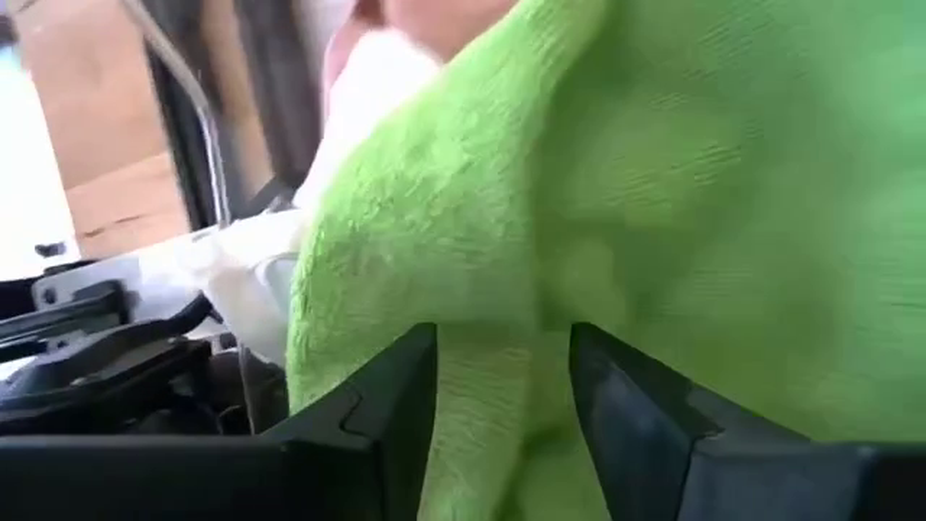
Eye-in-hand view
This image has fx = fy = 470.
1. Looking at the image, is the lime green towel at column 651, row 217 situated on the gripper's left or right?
right
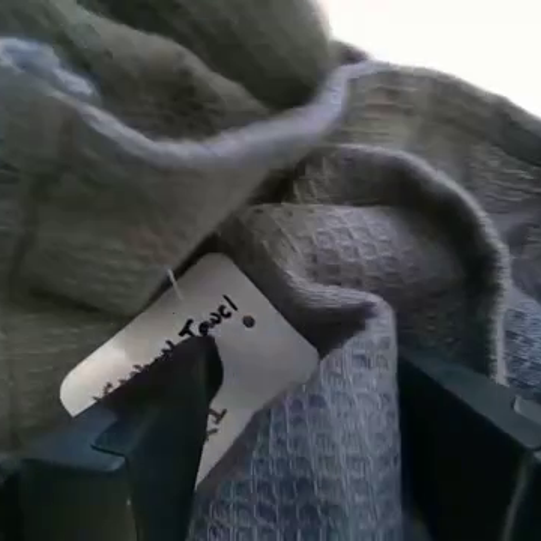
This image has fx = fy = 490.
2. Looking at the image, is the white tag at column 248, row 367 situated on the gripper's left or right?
left
